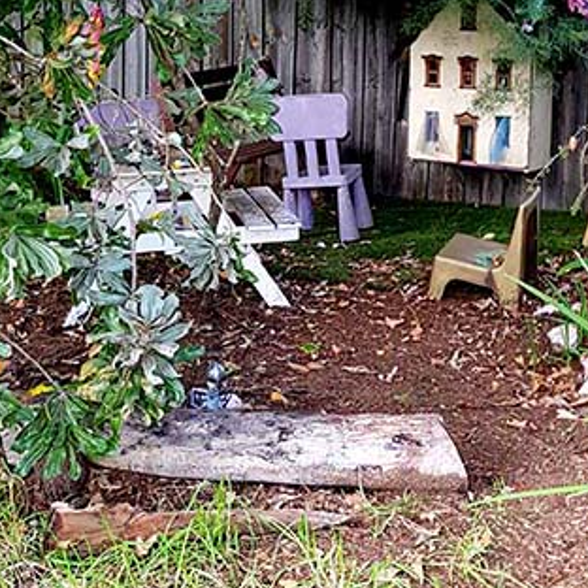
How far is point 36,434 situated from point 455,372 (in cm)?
150

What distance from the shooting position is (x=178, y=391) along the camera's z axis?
2.58m

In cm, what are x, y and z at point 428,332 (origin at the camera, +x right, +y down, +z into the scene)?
(42, 12, 401)

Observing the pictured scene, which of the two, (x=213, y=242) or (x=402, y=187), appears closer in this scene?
(x=213, y=242)

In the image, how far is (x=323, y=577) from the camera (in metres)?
2.53

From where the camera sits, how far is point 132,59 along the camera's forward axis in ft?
19.1

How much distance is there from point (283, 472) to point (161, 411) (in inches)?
16.8

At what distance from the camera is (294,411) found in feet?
11.1

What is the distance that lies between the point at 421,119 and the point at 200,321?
141 centimetres

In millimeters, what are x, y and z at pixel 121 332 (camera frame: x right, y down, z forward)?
(-337, 73, 2509)

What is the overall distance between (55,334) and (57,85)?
1.42m

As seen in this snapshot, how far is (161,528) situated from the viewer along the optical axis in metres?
2.69

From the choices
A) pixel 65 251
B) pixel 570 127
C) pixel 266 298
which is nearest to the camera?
pixel 65 251

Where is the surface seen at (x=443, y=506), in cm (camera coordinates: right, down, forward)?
(33, 46, 283)

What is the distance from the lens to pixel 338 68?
5.80 m

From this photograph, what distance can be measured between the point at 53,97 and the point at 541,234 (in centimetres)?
285

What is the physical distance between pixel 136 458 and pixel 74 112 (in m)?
0.83

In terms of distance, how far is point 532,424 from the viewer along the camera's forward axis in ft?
10.8

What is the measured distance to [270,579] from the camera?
2.55m

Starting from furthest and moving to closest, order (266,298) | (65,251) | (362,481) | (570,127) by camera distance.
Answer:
(570,127) → (266,298) → (362,481) → (65,251)

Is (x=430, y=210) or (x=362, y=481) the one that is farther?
(x=430, y=210)

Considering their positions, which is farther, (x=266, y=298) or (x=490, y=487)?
(x=266, y=298)

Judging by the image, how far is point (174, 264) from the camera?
14.5 ft
